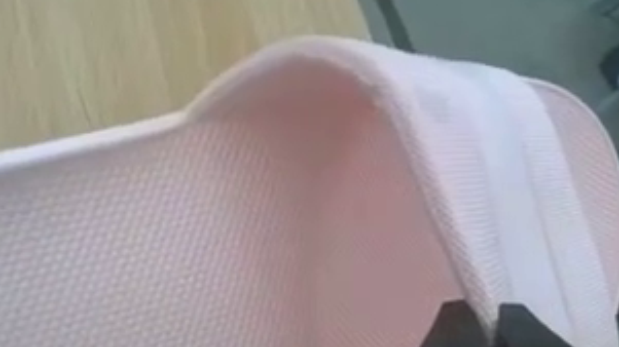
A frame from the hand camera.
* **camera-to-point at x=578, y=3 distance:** 2683 mm
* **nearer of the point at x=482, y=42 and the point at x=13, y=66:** the point at x=13, y=66
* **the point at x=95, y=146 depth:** 135 mm
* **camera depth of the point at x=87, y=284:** 130 mm
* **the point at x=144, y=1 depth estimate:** 195 mm
